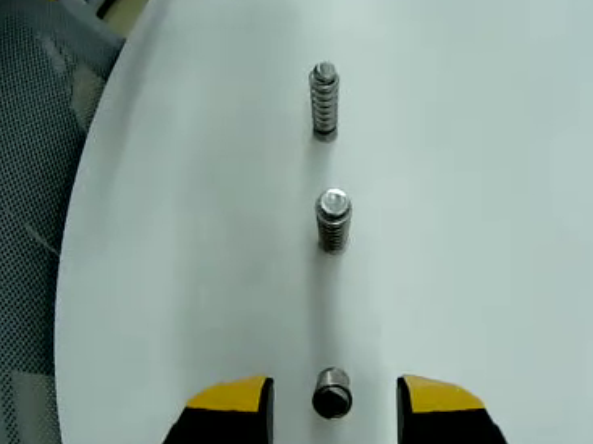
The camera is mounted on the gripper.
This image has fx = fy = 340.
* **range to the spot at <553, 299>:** 0.17 m
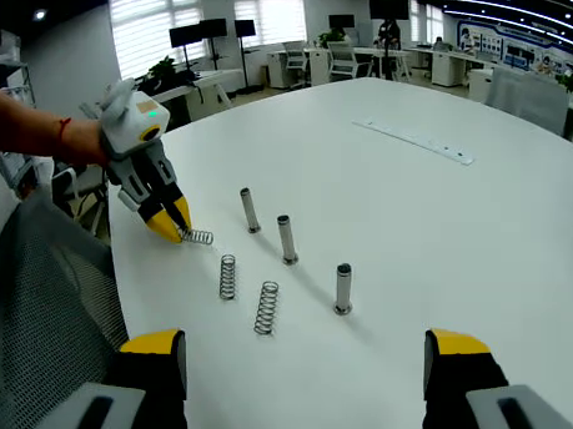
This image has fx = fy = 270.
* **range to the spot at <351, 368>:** 0.18 m
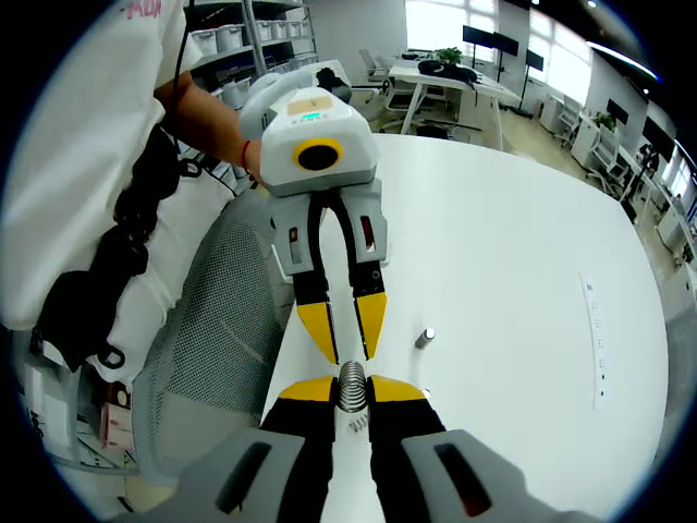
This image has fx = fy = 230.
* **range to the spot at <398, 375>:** 0.29 m
